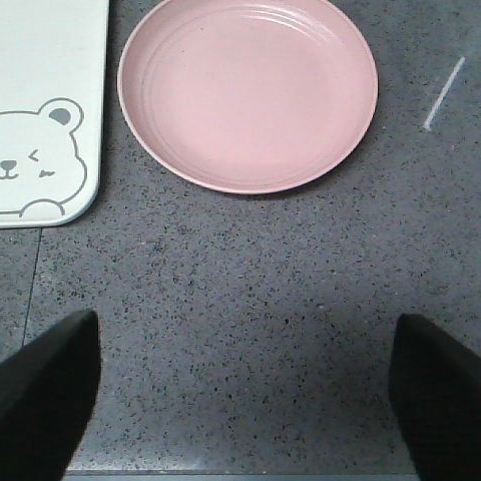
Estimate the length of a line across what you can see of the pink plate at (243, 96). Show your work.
Real size ≈ 19.4 cm
Edges: (119, 96), (376, 96)
Size in pixels = 376 - 119 = 257 px
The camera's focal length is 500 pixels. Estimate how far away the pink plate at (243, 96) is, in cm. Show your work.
Depth = focal length · real size / size in pixels = 500 · 19.4 / 257 = 37.7 cm
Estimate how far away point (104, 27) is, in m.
0.42
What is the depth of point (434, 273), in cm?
35.8
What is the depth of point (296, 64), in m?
0.41
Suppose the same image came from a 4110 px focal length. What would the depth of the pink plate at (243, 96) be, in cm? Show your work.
Depth = focal length · real size / size in pixels = 4110 · 19.4 / 257 = 310.2 cm
